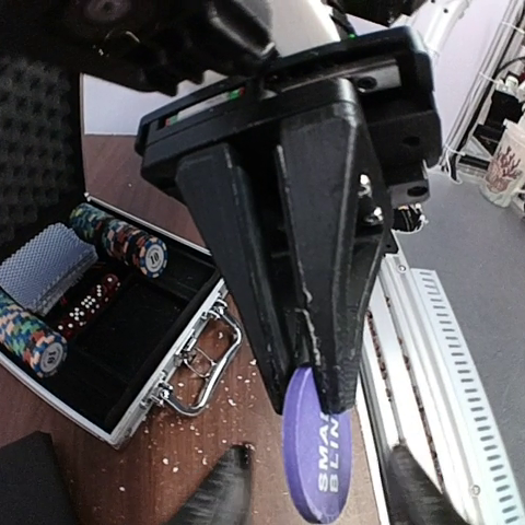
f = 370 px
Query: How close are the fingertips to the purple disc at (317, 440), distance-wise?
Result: 10 mm.
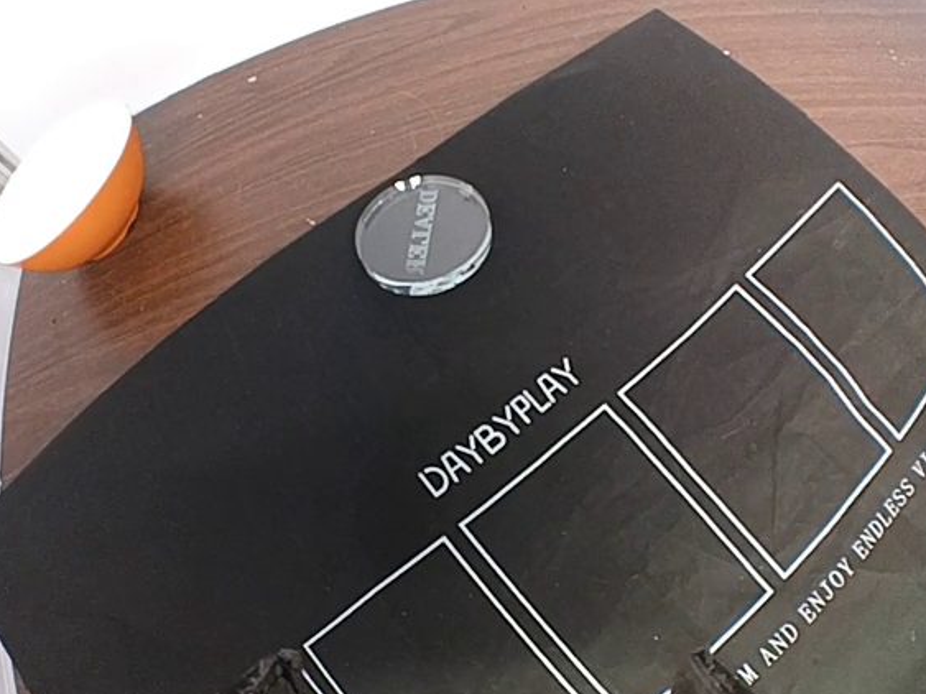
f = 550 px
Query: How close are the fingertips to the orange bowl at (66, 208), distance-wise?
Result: 303 mm.
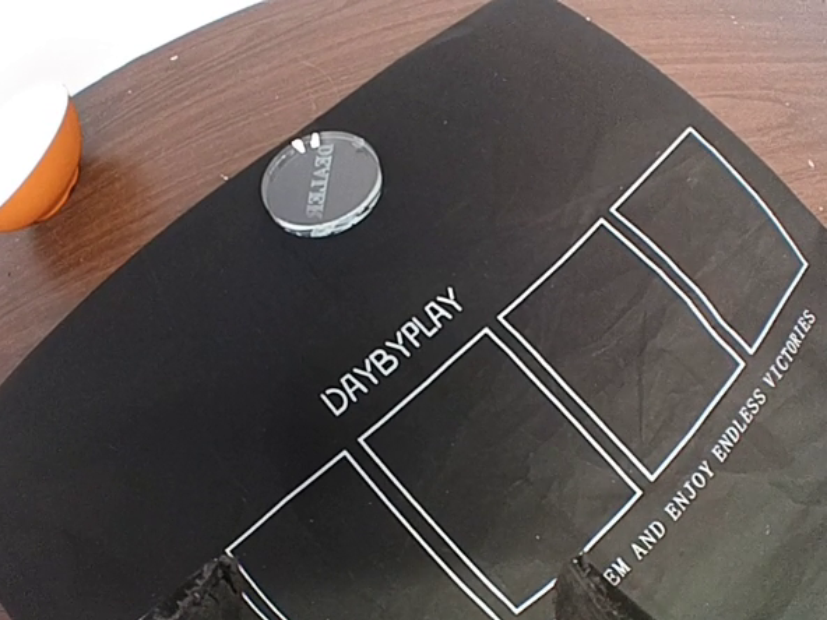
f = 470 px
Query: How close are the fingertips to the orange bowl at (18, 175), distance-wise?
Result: 299 mm.
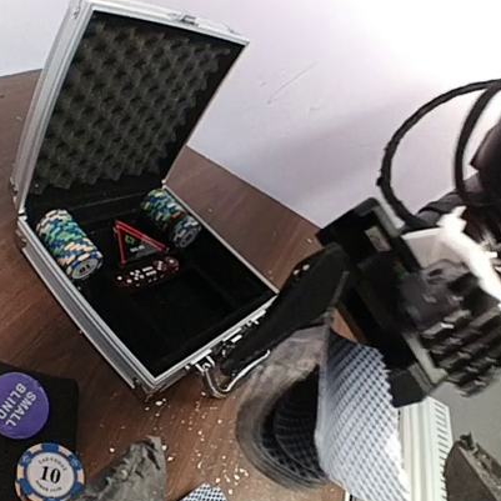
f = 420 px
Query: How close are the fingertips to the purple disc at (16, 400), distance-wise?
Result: 241 mm.
